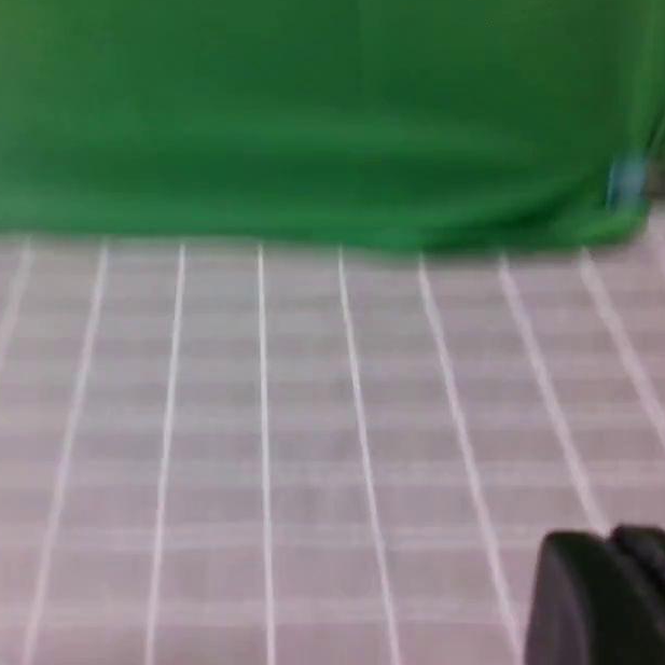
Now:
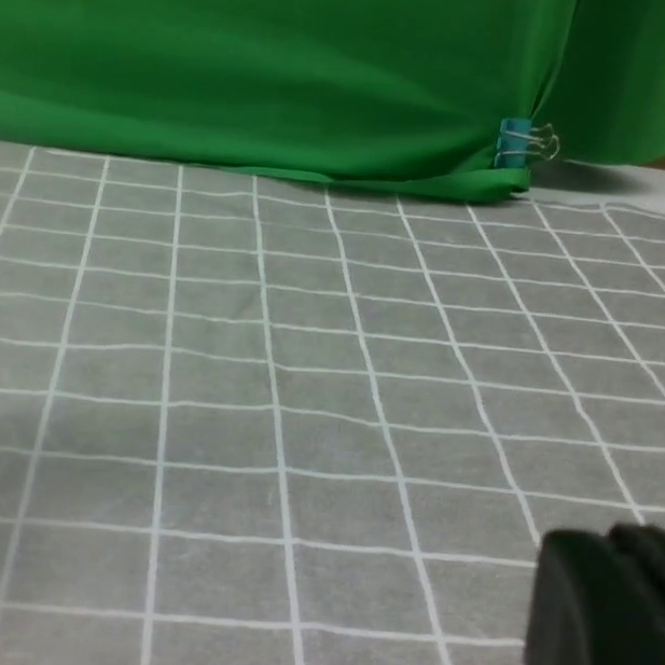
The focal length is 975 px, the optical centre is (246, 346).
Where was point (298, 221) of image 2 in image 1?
[392, 316]
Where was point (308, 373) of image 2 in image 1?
[420, 549]
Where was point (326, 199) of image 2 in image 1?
[421, 275]
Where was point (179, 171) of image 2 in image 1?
[259, 258]
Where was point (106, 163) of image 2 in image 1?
[181, 263]
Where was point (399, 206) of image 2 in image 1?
[504, 271]
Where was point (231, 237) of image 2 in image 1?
[322, 352]
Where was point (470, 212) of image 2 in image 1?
[583, 269]
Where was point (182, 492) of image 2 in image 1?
out of view
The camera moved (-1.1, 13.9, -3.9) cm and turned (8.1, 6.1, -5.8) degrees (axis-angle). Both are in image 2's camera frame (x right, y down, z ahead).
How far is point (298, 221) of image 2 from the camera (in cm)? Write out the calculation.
In image 1: (392, 316)
Lens distortion: small
Without the rotation = (392, 316) rotated by (-8.1, -6.1, 5.8) degrees = (283, 463)
Shift in y = 463 - 221 = 242 px
Pixels from centre = 463 - 346 = 117 px
Depth = (focal length * move down - pixels from centre * move ahead) / shift = (975 * 13.9 - 117 * (-3.9)) / 242 = (13552.5 - (-456.3)) / 242 = 14008.8 / 242 = 57.9 cm
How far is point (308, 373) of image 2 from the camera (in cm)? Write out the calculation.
In image 1: (420, 549)
Lens distortion: small
Without the rotation = (420, 549) rotated by (-8.1, -6.1, 5.8) degrees = (290, 707)
Shift in y = 707 - 373 = 334 px
Pixels from centre = 707 - 346 = 361 px
Depth = (focal length * move down - pixels from centre * move ahead) / shift = (975 * 13.9 - 361 * (-3.9)) / 334 = (13552.5 - (-1407.9)) / 334 = 14960.4 / 334 = 44.8 cm
